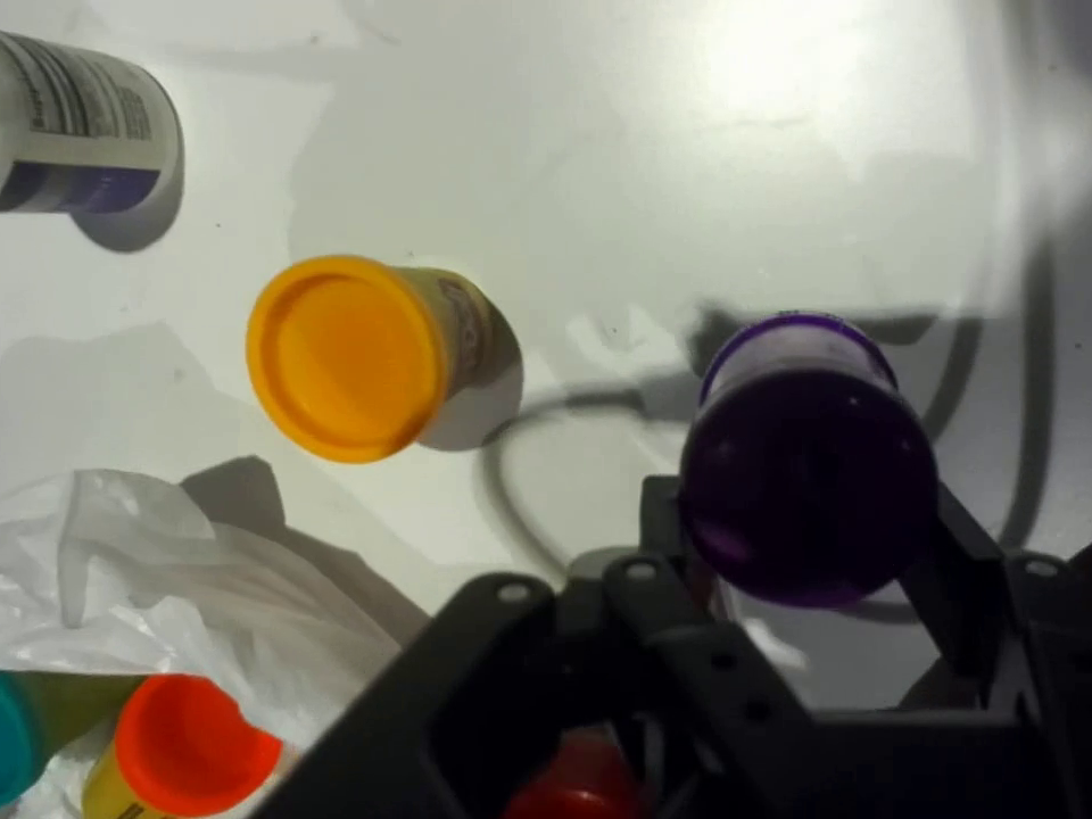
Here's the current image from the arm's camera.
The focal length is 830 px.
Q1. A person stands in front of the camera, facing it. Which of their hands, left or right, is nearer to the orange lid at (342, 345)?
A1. right

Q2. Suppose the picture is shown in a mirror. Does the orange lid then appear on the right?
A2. yes

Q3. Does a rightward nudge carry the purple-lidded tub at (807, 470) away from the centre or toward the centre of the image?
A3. away from the centre

